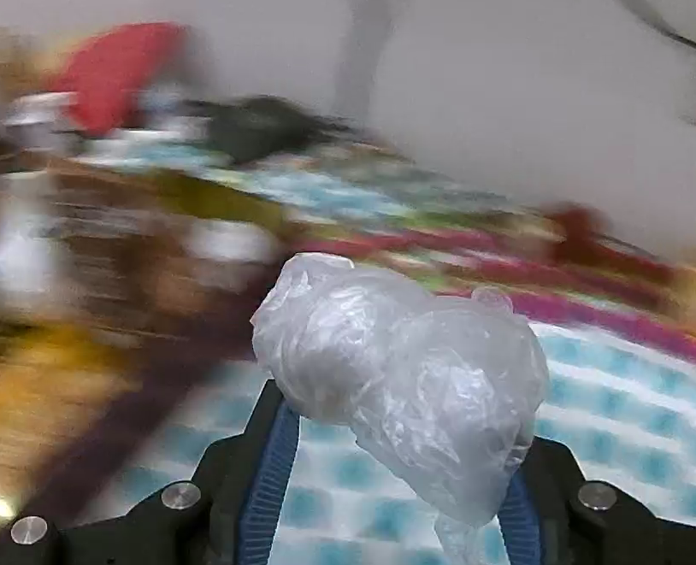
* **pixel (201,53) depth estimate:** 24.3 in.
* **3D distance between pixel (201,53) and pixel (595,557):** 27.0 in.
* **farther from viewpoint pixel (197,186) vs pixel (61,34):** Pixel (61,34).
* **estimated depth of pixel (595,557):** 2.5 in.
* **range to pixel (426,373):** 3.8 in.
